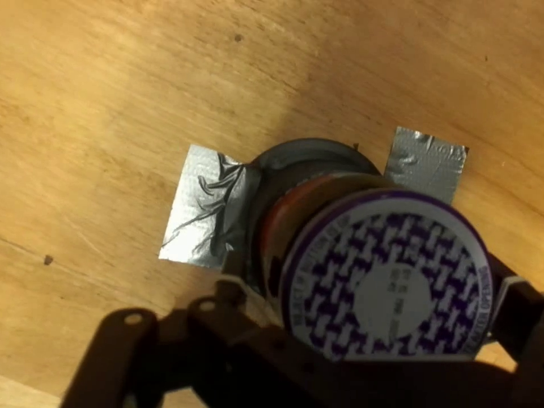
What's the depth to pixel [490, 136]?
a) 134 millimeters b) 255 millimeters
b)

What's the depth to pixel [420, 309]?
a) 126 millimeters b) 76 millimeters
a)

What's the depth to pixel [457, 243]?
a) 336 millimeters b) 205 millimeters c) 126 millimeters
c)

